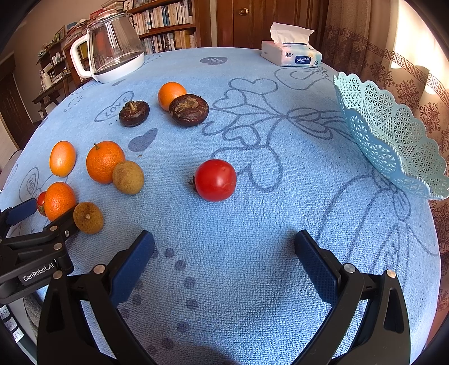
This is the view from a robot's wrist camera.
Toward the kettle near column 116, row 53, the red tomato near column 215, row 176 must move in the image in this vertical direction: up.
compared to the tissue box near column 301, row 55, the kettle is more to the left in this shot.
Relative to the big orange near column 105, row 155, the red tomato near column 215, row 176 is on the right in the image.
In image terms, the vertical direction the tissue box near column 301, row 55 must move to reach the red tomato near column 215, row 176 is down.
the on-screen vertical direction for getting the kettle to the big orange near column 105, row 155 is down
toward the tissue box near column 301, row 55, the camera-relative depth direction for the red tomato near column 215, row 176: farther
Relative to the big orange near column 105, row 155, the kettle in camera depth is farther.
